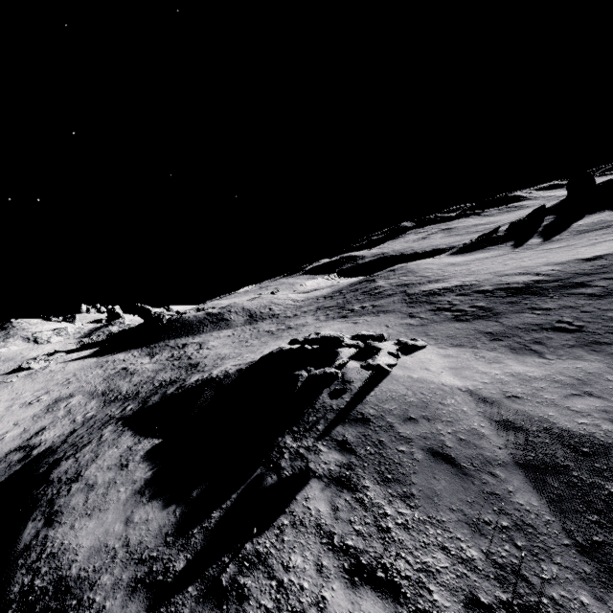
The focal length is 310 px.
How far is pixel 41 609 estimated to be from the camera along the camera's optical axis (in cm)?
603

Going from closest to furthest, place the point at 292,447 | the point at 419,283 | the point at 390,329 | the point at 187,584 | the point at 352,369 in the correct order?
the point at 187,584, the point at 292,447, the point at 352,369, the point at 390,329, the point at 419,283

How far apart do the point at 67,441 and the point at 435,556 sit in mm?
17156

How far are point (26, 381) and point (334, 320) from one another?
3114 cm

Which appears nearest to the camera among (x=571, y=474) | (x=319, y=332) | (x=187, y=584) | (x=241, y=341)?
(x=187, y=584)

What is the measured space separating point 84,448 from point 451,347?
15.7 m

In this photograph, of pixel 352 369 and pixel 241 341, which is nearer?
pixel 352 369

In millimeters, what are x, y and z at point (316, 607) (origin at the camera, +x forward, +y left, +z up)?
(4867, -160, -4784)

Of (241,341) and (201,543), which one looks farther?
(241,341)

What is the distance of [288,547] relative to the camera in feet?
19.2

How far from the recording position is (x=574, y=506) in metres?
5.68

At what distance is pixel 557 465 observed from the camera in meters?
6.41

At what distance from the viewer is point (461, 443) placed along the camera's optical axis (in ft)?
24.6

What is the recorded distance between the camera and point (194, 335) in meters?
36.1

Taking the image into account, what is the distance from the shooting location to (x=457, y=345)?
12406 millimetres

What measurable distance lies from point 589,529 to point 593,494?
71 centimetres

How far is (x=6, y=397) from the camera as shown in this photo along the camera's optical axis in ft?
85.3

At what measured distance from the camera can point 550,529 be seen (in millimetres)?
5484

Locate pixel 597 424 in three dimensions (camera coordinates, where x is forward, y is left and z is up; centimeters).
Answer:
(692, -656, -267)

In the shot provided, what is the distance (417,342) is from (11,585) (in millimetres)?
13715

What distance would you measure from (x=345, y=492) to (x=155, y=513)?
4.81 meters

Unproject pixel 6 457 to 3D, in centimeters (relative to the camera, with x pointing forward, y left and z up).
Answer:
(1605, 1572, -790)

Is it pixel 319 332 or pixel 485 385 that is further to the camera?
pixel 319 332
